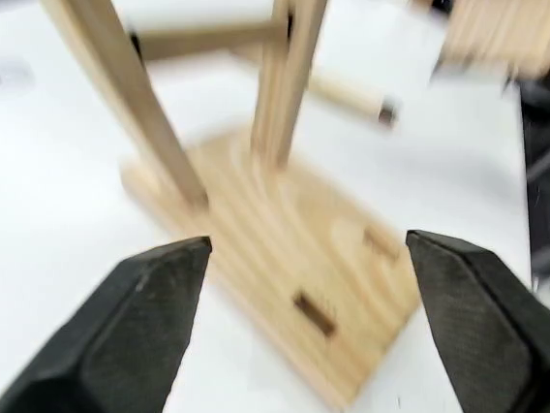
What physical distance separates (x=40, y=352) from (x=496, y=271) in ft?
0.29

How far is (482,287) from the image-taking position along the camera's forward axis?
57 mm

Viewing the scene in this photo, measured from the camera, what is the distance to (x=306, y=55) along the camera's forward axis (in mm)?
222

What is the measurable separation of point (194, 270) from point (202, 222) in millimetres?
157

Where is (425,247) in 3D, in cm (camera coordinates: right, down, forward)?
(4.5, 1.2, 8.4)

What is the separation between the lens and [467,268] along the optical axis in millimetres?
63

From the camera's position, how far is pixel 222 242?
23.4 cm

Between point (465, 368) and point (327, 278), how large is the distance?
160 mm

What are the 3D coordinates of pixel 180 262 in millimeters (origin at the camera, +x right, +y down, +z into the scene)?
(-26, 15, 81)

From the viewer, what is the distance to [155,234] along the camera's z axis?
263mm

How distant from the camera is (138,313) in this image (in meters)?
0.06

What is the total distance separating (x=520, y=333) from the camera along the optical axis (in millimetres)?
48

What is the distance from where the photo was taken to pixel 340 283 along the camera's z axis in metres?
0.22

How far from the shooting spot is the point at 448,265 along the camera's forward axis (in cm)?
7.0

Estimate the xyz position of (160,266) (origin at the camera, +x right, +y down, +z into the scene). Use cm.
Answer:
(-2.7, 1.4, 7.1)

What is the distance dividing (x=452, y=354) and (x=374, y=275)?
0.17 meters
